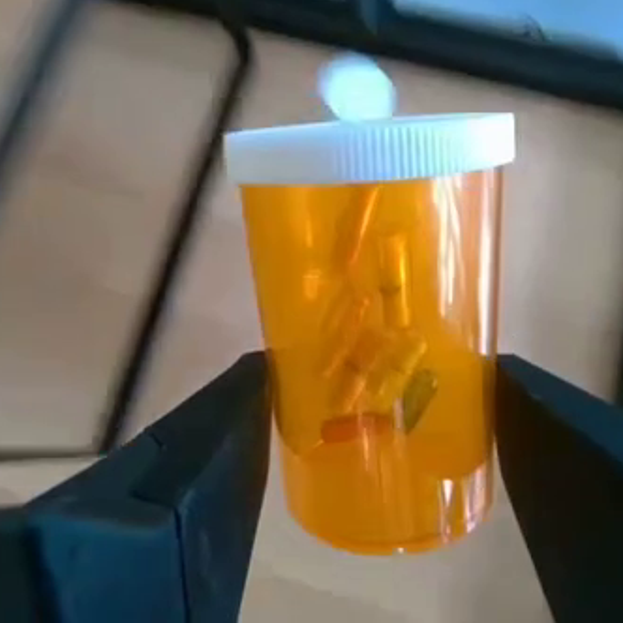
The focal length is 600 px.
Actual length of the white cap, please. I need it in mm. Number only.
=> 42
Need depth of the white cap from the camera. I need it in mm. Number only.
=> 80
